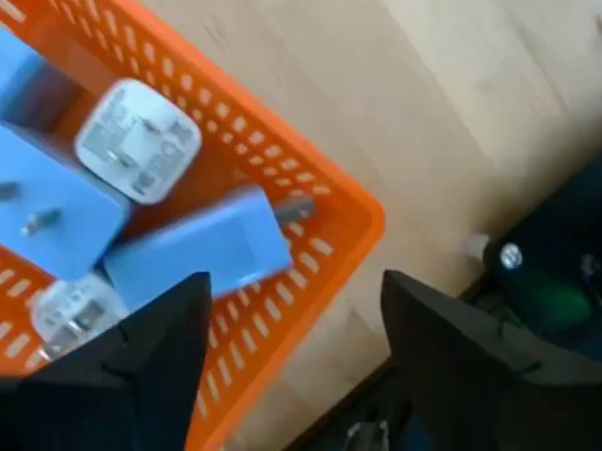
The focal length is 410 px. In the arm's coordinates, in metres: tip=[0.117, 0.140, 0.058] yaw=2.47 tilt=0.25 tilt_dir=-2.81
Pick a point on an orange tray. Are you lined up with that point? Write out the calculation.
Orange tray: pixel (341, 202)
Going straight down, the gripper lands at: (285, 266)
Offset right in the image ~ 0.019 m
Offset up in the image ~ 0.020 m
Image right, in the arm's axes = (cos(yaw), sin(yaw)) = (cos(2.47), sin(2.47)) = (-0.783, 0.622)
Image up, in the arm's axes = (-sin(yaw), cos(yaw)) = (-0.622, -0.783)
Move = offset right * image right + offset up * image up = 0.019 * (-0.783, 0.622) + 0.020 * (-0.622, -0.783) = (-0.027, -0.004) m
Goal = tip + move = (0.117, 0.140) + (-0.027, -0.004) = (0.090, 0.136) m
Distance to move = sqrt((-0.027)**2 + (-0.004)**2) = 0.027 m
Lined up (within 0.02 m)? 0.027 >= 0.02, so no
